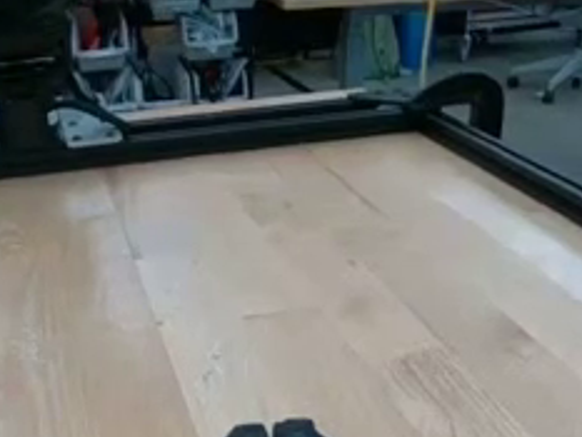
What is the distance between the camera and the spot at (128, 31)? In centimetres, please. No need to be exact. 239 centimetres.
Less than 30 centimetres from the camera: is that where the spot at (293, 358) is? No
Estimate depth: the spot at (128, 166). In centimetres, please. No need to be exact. I'd say 72 centimetres.
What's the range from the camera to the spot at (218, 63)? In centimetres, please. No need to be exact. The depth is 246 centimetres.
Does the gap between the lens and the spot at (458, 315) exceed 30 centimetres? Yes
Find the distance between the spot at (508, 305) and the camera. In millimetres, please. 473 millimetres or so.
